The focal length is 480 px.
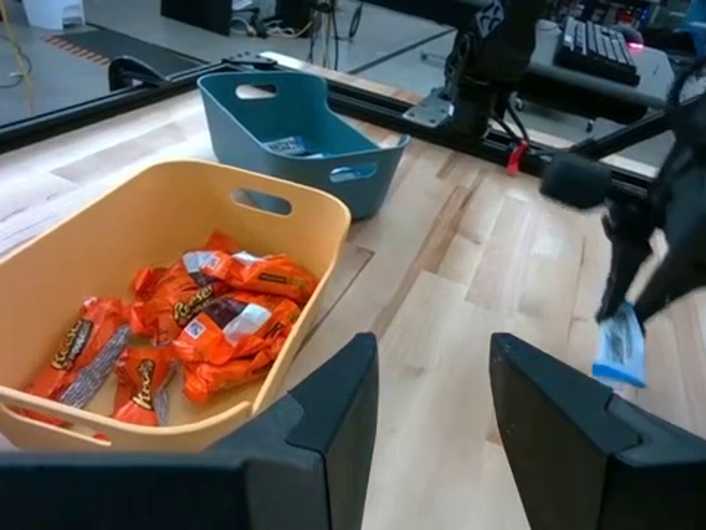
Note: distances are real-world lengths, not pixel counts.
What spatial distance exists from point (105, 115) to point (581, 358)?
556 millimetres

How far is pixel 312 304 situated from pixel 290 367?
0.167 feet

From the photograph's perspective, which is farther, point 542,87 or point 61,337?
point 542,87

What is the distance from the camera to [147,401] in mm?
257

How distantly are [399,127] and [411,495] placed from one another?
0.51m

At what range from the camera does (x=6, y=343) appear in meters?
0.25

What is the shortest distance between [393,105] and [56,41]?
361.1cm

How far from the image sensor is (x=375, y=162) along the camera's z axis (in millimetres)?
416

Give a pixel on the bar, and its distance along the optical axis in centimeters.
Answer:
(619, 349), 30.1 centimeters

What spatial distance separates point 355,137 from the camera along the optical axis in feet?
1.67

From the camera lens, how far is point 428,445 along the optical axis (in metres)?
0.28

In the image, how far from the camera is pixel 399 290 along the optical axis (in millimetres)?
387

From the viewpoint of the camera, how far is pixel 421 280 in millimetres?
402

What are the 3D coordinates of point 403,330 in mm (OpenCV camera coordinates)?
(38, 49, 352)

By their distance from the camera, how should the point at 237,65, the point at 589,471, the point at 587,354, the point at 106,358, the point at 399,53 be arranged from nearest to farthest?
1. the point at 589,471
2. the point at 106,358
3. the point at 587,354
4. the point at 237,65
5. the point at 399,53

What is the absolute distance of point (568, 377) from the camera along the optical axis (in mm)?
78

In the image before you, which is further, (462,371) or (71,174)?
(71,174)

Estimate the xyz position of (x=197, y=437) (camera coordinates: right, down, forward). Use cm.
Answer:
(-5.9, 6.6, 18.7)
